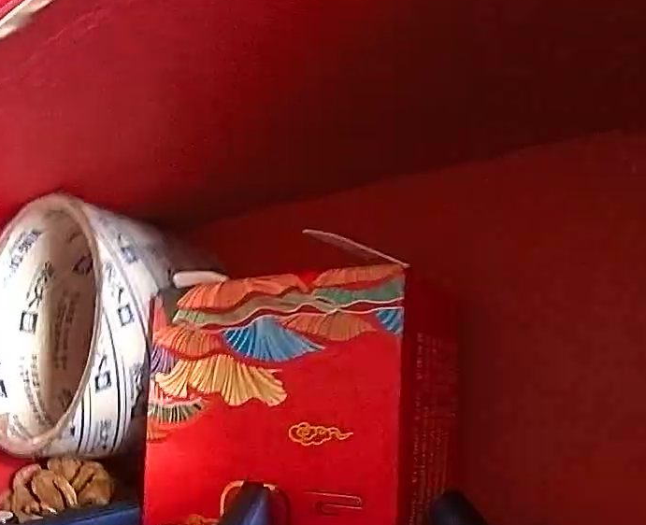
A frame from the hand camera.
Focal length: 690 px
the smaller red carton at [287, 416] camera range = 15.3 centimetres.
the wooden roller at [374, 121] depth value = Not in view.
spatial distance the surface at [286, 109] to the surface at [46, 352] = 15.0 centimetres.
